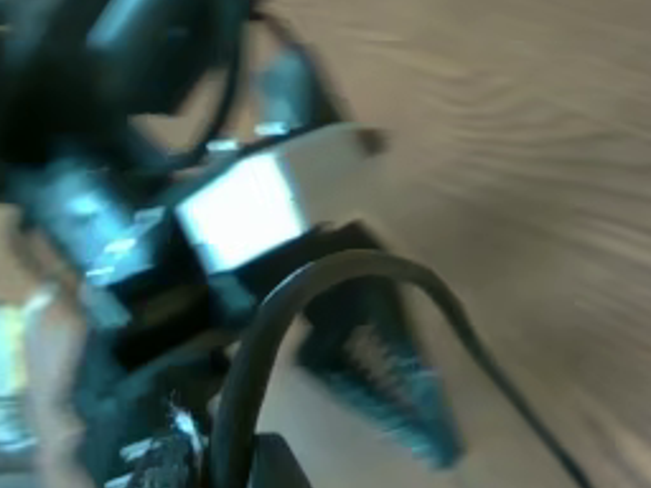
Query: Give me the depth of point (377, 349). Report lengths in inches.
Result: about 12.0 in
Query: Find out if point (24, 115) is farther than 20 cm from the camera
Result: yep
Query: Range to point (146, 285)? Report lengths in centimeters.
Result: about 25.1 cm
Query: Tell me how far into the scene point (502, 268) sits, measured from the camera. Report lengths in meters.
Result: about 0.478 m
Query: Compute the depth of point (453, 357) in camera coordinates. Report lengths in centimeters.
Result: about 48.3 cm
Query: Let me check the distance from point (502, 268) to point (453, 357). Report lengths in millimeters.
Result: about 57 mm
